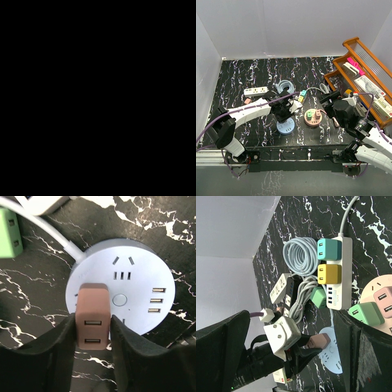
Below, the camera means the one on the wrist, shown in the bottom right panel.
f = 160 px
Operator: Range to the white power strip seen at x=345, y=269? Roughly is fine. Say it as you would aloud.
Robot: thirty-four centimetres
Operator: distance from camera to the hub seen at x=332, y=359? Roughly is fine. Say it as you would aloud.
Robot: thirty-seven centimetres
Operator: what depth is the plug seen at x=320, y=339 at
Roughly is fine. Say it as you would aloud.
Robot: thirty-six centimetres
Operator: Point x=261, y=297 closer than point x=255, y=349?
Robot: nope
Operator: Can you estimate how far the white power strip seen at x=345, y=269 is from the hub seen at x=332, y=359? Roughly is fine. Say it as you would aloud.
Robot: twenty-one centimetres
